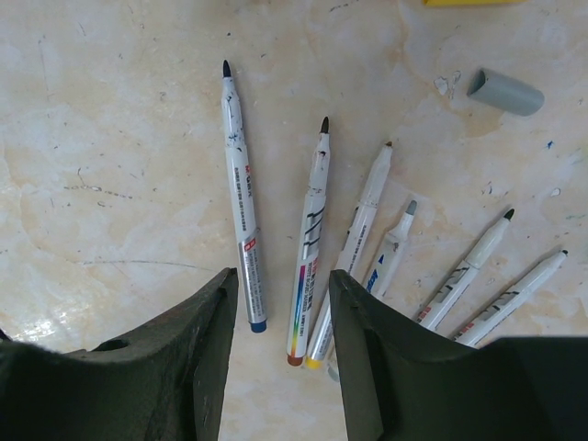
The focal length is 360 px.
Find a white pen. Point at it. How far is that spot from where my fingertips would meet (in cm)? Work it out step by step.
Where the fingertips would meet: at (284, 272), depth ≈ 14.9 cm
White pen: at (235, 147), depth ≈ 16.1 cm
Ahead = object depth − fingertip depth = 16.1 − 14.9 = 1.2 cm
Right of the fingertips ≈ -2.2 cm
Down from the fingertips ≈ -5.4 cm
Straight-line distance = √(ahead² + right² + down²) = √(1.2² + (-2.2)² + (-5.4)²) = 6.0 cm
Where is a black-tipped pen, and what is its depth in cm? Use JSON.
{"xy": [225, 64], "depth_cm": 15.3}
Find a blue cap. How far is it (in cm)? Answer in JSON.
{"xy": [258, 328], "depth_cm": 19.3}
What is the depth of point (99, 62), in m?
0.156
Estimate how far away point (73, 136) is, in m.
0.166
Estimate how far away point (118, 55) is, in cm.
15.5
